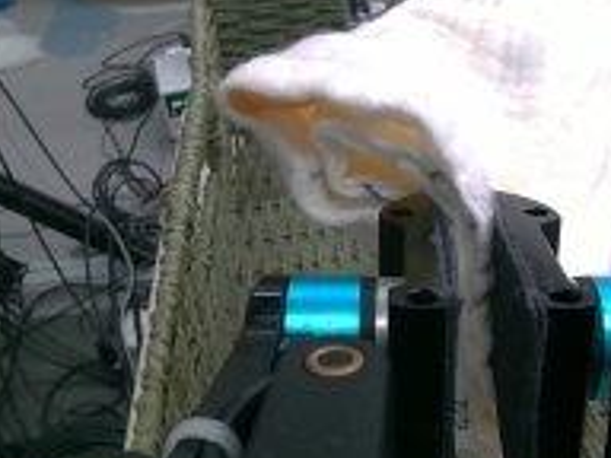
Between the spot at pixel <81, 62> and the spot at pixel <587, 278>, what's the distance? Give it in cm. Answer in JSON. Answer: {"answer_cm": 227.3}
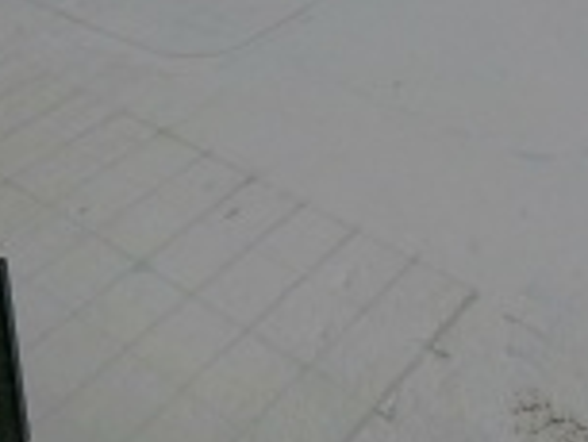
Between the spot at pixel <355, 117> and the spot at pixel <516, 270>, what's the distance? Give it in cm. Answer in JSON. Answer: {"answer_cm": 8.4}
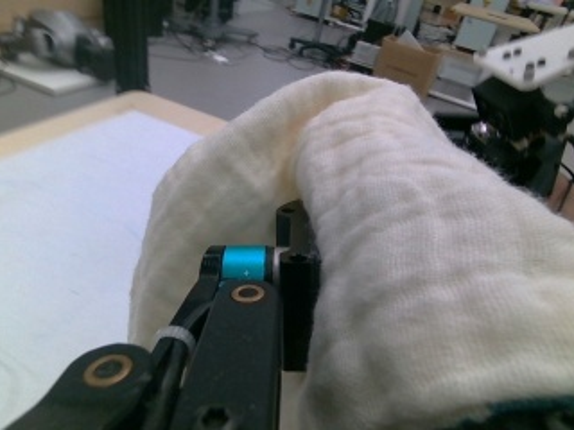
Between the spot at pixel <192, 94> and the spot at pixel <208, 129>, what's the distance? Give it in cm. Answer in JSON. Answer: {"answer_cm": 189.5}
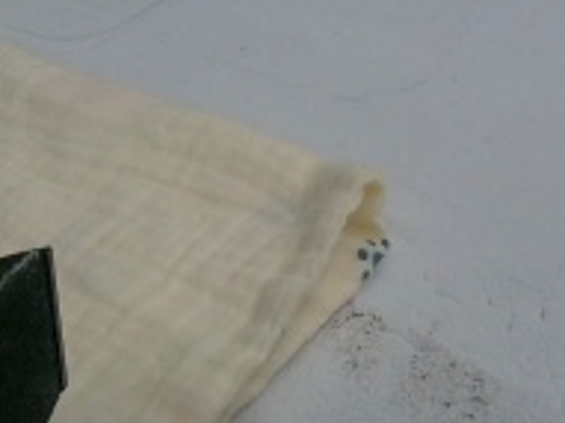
Between the spot at pixel <442, 371> and the spot at pixel <471, 294>, what's the distance? Give it in cm. Answer in JSON. Answer: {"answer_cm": 2.8}
